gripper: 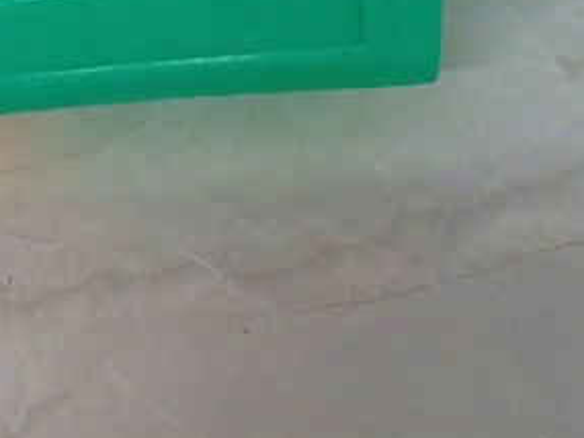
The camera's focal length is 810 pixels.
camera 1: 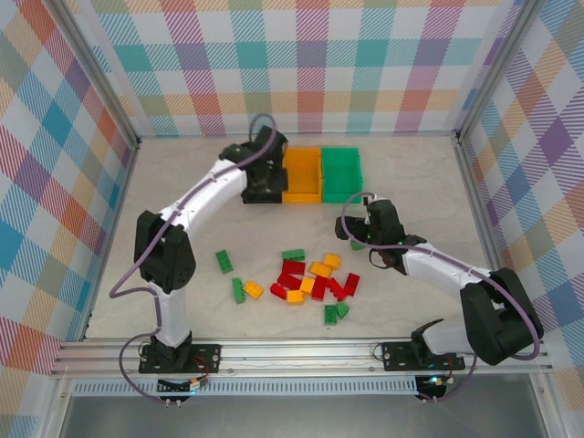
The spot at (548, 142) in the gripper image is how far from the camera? 19.5 cm
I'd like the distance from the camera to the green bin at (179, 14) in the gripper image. 17.7 cm
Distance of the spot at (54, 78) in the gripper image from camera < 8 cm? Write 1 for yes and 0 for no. 0
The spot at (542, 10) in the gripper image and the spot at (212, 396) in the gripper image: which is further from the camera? The spot at (542, 10) in the gripper image
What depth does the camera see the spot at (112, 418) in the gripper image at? 18.3 cm
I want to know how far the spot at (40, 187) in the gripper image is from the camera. 21.4 cm
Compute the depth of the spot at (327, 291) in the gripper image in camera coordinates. 18.8 cm
